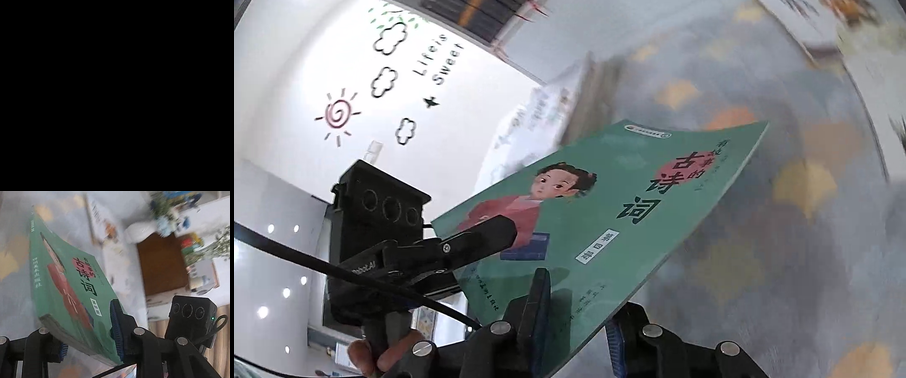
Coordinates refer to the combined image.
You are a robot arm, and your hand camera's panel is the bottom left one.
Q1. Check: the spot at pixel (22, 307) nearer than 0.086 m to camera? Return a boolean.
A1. False

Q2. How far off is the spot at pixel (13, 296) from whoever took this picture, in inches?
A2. 6.9 in

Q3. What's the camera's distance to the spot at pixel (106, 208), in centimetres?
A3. 54.9 cm

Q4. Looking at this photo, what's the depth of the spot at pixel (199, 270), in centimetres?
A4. 114.2 cm

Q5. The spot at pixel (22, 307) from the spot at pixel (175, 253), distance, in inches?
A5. 27.3 in

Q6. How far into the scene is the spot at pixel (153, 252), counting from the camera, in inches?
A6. 29.3 in

